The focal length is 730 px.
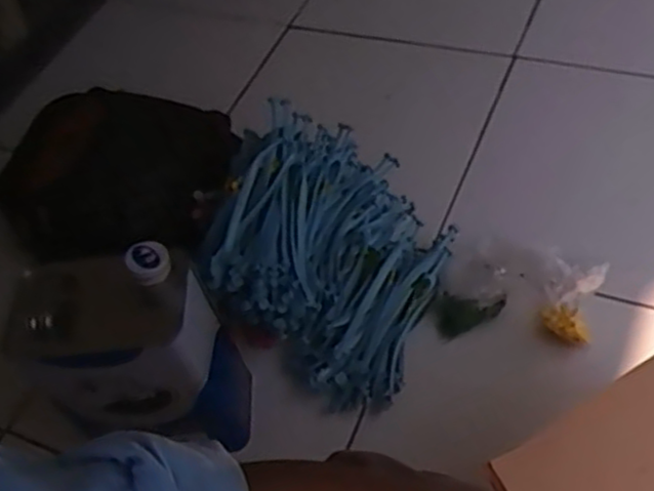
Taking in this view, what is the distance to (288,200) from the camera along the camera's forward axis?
0.79 m

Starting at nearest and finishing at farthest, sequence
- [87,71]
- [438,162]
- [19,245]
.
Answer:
[19,245]
[438,162]
[87,71]

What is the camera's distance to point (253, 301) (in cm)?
77.1

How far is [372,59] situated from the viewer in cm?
107.3

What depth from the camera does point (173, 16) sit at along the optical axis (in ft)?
3.71

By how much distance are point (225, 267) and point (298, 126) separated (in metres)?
0.18

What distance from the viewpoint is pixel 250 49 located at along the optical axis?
1.16m

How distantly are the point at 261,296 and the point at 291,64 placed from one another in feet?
1.51

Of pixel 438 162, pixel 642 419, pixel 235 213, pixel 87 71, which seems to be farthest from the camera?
pixel 87 71

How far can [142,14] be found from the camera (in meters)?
1.13

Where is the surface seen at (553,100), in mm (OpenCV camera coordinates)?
(315, -201, 1019)

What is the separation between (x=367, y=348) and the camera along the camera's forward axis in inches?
30.98

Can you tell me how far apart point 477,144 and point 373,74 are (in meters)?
0.18

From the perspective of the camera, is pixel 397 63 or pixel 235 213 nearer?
pixel 235 213

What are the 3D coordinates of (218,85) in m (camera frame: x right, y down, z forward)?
(-0.175, -0.258, 1.185)

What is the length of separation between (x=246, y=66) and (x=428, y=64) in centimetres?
29.9

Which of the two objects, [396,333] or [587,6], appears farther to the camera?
[587,6]

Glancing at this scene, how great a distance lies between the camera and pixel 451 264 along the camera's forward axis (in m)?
0.84

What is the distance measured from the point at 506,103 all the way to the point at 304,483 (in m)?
0.83

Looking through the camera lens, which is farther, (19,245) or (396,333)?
(19,245)

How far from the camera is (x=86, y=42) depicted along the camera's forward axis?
112.4 centimetres

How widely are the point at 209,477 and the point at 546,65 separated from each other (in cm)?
90.1

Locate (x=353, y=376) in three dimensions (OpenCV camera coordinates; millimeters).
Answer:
(28, 140, 780)
